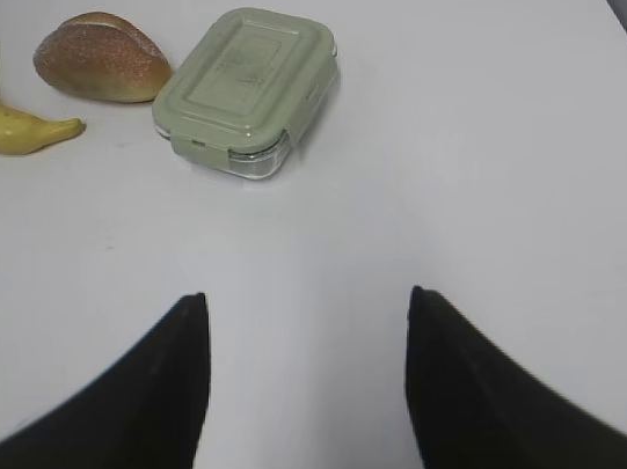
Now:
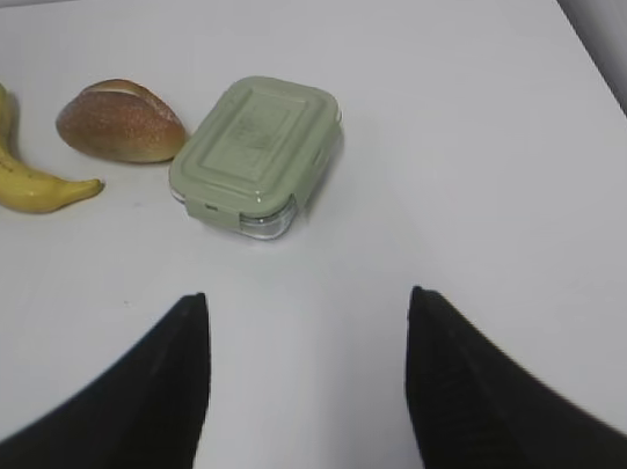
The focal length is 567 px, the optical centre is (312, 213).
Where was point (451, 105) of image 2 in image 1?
[453, 42]
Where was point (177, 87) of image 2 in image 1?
[163, 25]
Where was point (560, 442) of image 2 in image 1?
on the gripper
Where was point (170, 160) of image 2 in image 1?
[154, 97]
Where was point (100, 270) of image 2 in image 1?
[82, 212]
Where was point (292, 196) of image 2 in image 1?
[285, 131]
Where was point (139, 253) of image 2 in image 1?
[123, 194]
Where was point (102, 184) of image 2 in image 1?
[83, 124]
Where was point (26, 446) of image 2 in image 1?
on the gripper
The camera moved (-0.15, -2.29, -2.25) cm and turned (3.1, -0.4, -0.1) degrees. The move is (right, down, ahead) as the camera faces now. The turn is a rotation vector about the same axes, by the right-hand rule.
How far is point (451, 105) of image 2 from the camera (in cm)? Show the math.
Match in image 1: (453, 42)
Lens distortion: small
Without the rotation = (453, 42) rotated by (-3.1, 0.4, 0.1) degrees = (455, 75)
Shift in y = 75 - 105 = -30 px
Pixels from centre = 75 - 213 = -138 px
Depth = (focal length * move down - pixels from centre * move ahead) / shift = (567 * (-2.29) - (-138) * (-2.25)) / (-30) = (-1298.43 - 310.5) / (-30) = -1608.93 / (-30) = 53.6 cm
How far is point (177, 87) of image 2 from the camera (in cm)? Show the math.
Match in image 1: (163, 25)
Lens distortion: small
Without the rotation = (163, 25) rotated by (-3.1, 0.4, 0.1) degrees = (170, 59)
Shift in y = 59 - 87 = -28 px
Pixels from centre = 59 - 213 = -154 px
Depth = (focal length * move down - pixels from centre * move ahead) / shift = (567 * (-2.29) - (-154) * (-2.25)) / (-28) = (-1298.43 - 346.5) / (-28) = -1644.93 / (-28) = 58.7 cm
